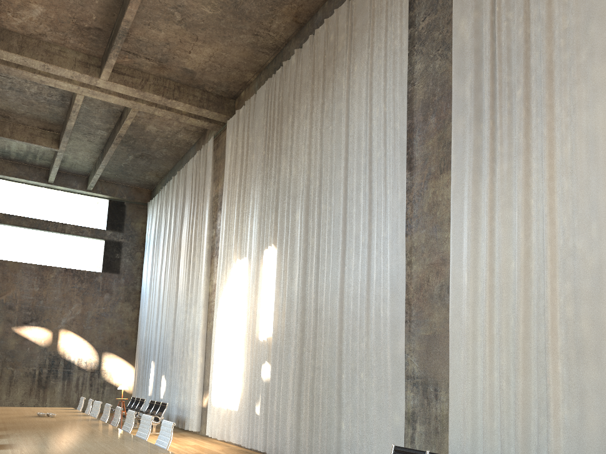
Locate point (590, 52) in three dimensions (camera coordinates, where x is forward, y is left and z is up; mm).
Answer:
(5997, -2990, 1796)

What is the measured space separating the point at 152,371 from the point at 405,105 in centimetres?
1400

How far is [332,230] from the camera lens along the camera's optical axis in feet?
32.4

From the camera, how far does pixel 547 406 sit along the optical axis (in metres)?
5.46

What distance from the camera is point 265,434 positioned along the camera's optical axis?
10783mm

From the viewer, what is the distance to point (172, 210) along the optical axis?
64.8 feet

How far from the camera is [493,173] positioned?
6.83 m

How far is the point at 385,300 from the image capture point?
820 centimetres

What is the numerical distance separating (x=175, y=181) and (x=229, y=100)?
16.6ft

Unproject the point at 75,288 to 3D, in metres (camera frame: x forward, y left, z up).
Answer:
(21.68, 9.02, -2.43)

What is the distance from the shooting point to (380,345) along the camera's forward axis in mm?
8100

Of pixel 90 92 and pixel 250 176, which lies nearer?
pixel 250 176

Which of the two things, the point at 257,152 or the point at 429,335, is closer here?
the point at 429,335

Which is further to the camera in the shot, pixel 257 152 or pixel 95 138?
pixel 95 138

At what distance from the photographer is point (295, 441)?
9604 millimetres

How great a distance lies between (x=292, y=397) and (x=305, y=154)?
484cm

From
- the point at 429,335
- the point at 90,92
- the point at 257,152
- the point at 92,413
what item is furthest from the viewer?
the point at 90,92

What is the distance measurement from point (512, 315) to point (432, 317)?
4.78ft

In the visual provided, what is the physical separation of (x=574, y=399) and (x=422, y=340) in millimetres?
2495

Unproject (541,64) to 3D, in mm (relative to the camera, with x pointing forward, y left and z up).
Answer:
(6479, -2696, 1820)

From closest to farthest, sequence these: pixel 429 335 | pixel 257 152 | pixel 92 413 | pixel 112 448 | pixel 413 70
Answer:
pixel 112 448 < pixel 429 335 < pixel 413 70 < pixel 92 413 < pixel 257 152

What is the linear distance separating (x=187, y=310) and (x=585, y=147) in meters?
13.0

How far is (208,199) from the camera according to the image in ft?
53.5
